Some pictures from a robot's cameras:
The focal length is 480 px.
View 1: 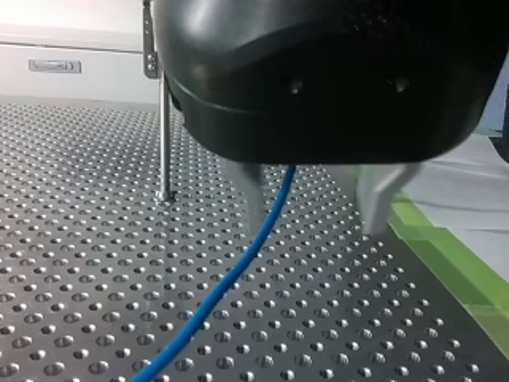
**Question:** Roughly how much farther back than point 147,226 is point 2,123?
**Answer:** Behind point 147,226, at a greater camera distance, sits point 2,123, by 24.4 centimetres.

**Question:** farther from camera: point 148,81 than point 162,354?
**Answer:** Yes

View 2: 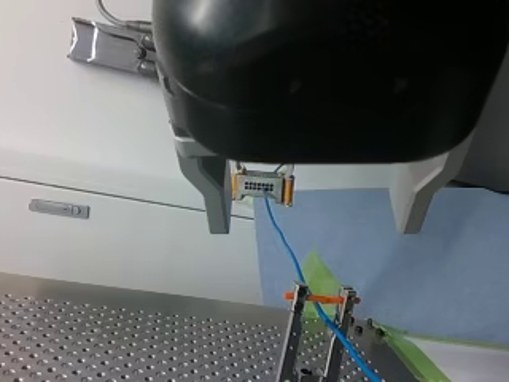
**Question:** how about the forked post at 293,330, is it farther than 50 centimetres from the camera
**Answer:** No

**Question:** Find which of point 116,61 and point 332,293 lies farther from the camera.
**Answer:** Of the two, point 116,61 and point 332,293, the farther is point 116,61.

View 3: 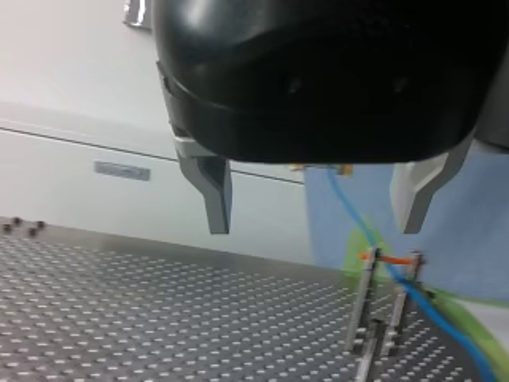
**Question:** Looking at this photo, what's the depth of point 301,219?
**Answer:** The distance from the camera to point 301,219 is 109.2 centimetres.

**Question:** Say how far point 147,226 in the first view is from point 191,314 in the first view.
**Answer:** The real-world distance between point 147,226 in the first view and point 191,314 in the first view is approximately 12.1 centimetres.

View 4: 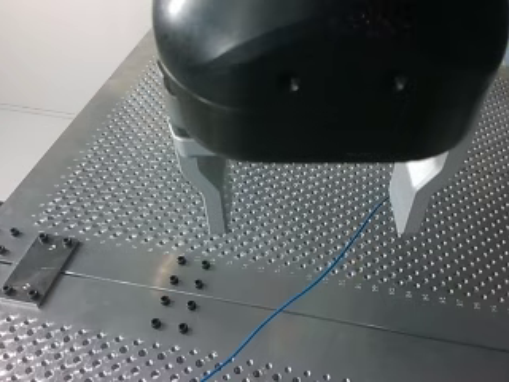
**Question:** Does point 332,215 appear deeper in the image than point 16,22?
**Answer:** No

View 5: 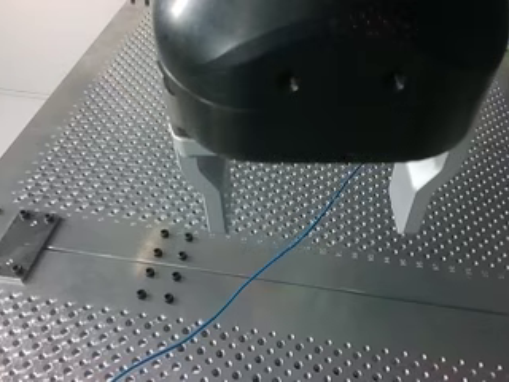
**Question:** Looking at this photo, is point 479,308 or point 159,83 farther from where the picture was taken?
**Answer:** Looking at point 479,308 and point 159,83, the one further back is point 159,83.

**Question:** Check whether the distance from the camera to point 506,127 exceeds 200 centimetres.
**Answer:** No

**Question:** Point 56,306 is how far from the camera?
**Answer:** Seen from the camera, point 56,306 lies at a depth of 52.2 centimetres.

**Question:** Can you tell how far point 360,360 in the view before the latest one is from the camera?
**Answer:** Point 360,360 in the view before the latest one has a depth from the camera of 50.2 centimetres.

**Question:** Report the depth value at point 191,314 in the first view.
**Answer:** From where the picture was taken, point 191,314 in the first view is about 27.7 centimetres away.

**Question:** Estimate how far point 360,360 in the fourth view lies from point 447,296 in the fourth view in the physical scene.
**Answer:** The Euclidean distance from point 447,296 in the fourth view to point 360,360 in the fourth view measures 14.7 centimetres.

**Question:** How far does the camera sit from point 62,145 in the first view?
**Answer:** The camera is separated from point 62,145 in the first view by 55.6 centimetres.

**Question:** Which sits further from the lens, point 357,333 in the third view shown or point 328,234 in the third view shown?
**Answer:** Of the two, point 328,234 in the third view shown and point 357,333 in the third view shown, the farther is point 328,234 in the third view shown.

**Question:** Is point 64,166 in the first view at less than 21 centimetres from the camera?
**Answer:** No

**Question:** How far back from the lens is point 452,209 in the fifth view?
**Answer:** From the lens, point 452,209 in the fifth view is about 66.2 centimetres away.

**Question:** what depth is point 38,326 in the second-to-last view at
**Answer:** Point 38,326 in the second-to-last view has a depth from the camera of 52.0 centimetres.

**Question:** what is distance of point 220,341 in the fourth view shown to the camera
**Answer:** Point 220,341 in the fourth view shown sits 51.4 centimetres from the camera.

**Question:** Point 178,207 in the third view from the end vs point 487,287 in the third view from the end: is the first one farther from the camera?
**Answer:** Yes

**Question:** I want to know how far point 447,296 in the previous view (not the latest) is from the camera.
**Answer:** The photo places point 447,296 in the previous view (not the latest) at a depth of 56.8 centimetres.

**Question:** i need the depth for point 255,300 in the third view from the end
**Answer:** Measured from the camera, point 255,300 in the third view from the end is 55.1 centimetres away.

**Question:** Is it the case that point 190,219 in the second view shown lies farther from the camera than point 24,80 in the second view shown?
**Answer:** No

